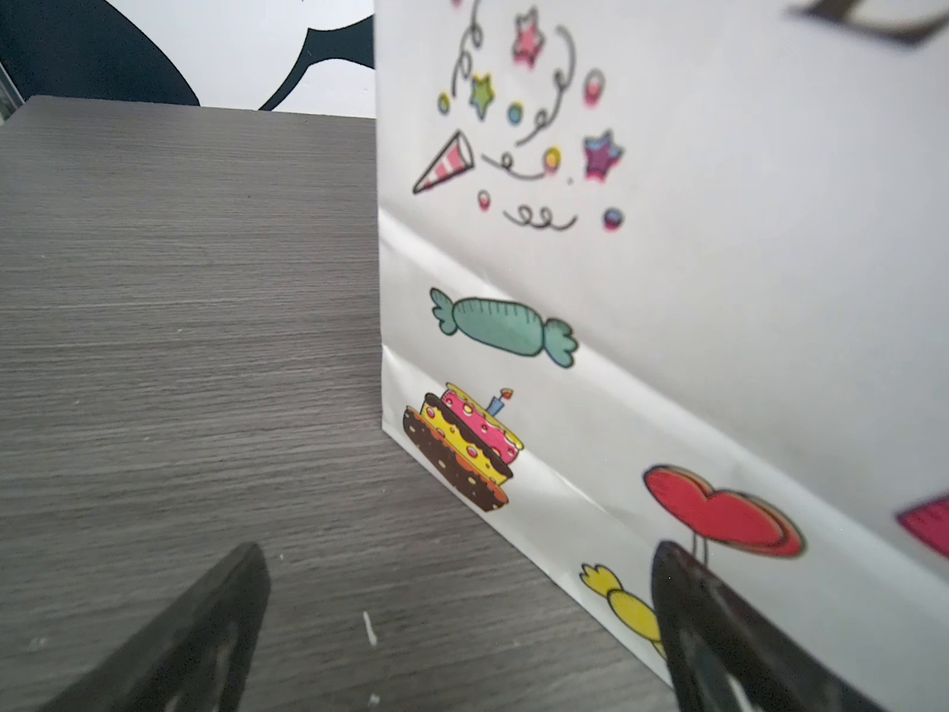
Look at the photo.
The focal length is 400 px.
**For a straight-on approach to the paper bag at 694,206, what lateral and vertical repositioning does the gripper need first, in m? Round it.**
Adjust 0.04 m right and 0.08 m up.

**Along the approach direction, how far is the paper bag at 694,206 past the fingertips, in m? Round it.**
Close to 0.01 m.

